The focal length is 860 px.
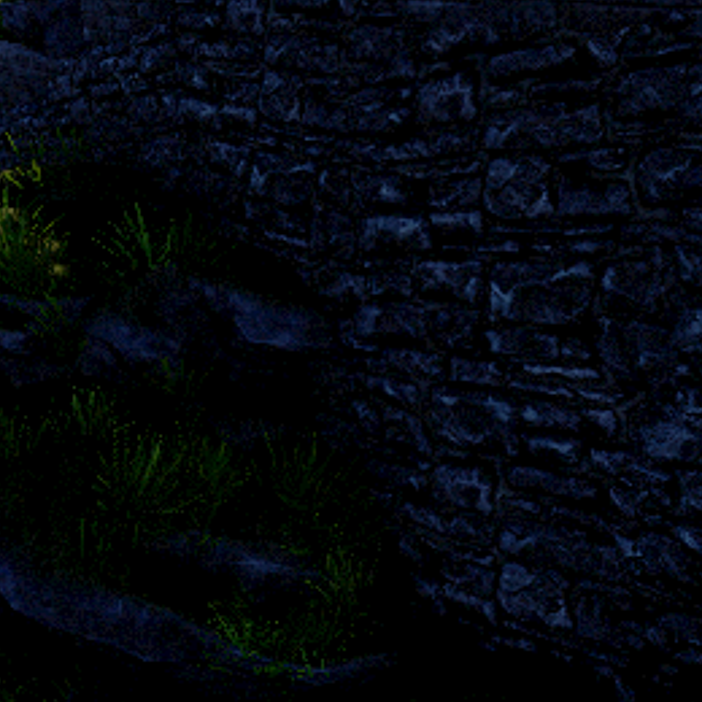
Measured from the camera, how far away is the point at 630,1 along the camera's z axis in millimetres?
5814

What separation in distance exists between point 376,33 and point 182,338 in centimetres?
332

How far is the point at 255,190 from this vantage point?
27.5ft

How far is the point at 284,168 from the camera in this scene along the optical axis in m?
8.13

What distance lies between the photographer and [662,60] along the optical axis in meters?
5.83

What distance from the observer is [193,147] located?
8916mm

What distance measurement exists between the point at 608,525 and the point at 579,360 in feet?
3.77

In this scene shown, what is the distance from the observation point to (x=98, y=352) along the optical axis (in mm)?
7945

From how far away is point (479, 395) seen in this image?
7200 millimetres

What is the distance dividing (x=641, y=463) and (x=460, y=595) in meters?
2.01

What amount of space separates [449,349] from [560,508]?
55.2 inches

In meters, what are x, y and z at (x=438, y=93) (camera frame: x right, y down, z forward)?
(0.65, -2.04, 6.87)

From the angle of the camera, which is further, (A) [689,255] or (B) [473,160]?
(B) [473,160]

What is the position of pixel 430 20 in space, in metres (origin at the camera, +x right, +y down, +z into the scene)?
(0.60, -2.63, 6.84)

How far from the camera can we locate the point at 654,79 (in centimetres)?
584

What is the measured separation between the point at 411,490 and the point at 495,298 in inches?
74.6

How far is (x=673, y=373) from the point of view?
6231mm

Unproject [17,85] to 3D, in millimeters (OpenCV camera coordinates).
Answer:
(-5070, -4064, 12122)

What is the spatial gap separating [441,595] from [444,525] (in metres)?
0.65
